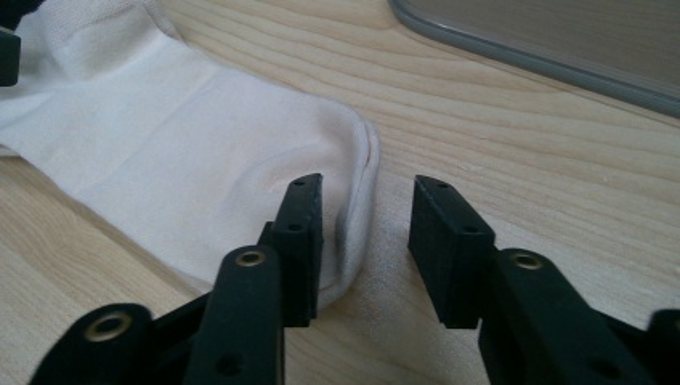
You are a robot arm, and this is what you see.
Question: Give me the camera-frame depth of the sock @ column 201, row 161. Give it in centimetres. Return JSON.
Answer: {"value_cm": 11.9}

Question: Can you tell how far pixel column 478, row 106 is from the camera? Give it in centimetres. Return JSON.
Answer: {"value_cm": 13.9}

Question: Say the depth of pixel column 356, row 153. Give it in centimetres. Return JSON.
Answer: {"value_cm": 11.0}

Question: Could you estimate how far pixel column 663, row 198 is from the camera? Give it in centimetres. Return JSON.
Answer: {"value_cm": 11.4}

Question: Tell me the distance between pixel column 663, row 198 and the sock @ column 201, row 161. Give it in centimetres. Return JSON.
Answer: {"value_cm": 15.4}

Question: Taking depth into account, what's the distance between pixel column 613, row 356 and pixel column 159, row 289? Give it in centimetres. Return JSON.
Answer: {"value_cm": 10.6}

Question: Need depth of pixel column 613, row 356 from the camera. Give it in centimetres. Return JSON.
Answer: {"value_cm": 4.6}

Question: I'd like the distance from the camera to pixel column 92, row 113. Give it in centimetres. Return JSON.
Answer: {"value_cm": 13.3}

